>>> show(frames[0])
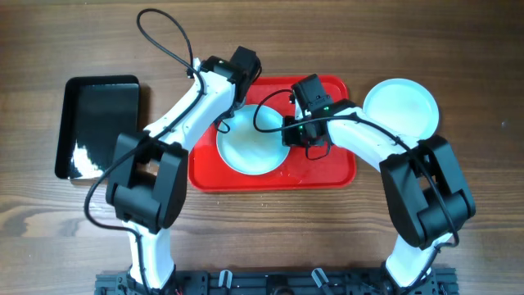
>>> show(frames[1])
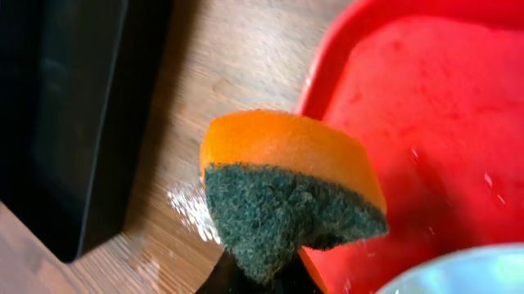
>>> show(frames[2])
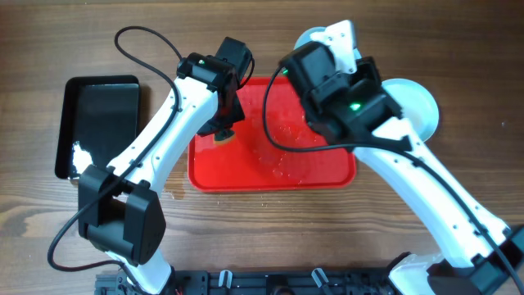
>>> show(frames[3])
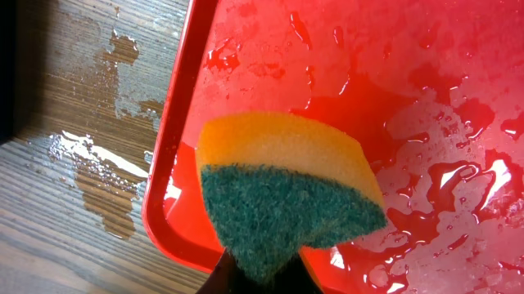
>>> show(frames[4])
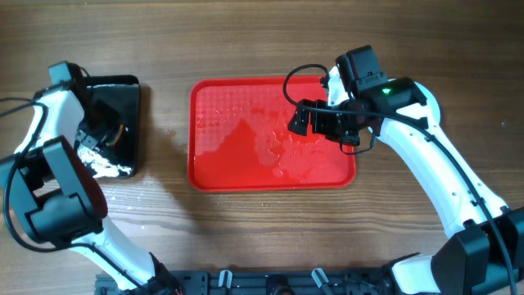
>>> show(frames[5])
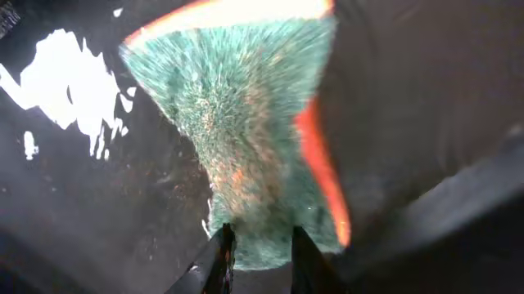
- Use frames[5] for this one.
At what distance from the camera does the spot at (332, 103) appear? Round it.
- Approx. 10 cm
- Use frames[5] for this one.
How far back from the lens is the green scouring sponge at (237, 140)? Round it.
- Approx. 10 cm
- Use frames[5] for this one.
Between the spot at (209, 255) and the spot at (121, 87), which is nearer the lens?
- The spot at (209, 255)
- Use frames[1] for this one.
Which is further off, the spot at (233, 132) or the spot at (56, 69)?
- The spot at (56, 69)
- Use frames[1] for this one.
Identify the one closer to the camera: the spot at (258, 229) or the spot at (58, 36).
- The spot at (258, 229)
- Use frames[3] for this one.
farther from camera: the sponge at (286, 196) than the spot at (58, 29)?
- No
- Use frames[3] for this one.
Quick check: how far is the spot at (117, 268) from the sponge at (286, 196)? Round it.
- Approx. 27 cm
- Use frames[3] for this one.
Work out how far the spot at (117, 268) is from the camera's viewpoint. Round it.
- Approx. 26 cm
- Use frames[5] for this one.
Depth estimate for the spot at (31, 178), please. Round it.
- Approx. 10 cm
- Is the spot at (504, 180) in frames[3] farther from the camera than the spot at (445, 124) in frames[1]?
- Yes
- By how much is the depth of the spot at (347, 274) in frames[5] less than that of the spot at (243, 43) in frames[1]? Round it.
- 5 cm
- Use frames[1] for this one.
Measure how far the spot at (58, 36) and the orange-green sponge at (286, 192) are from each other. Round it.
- Approx. 33 cm
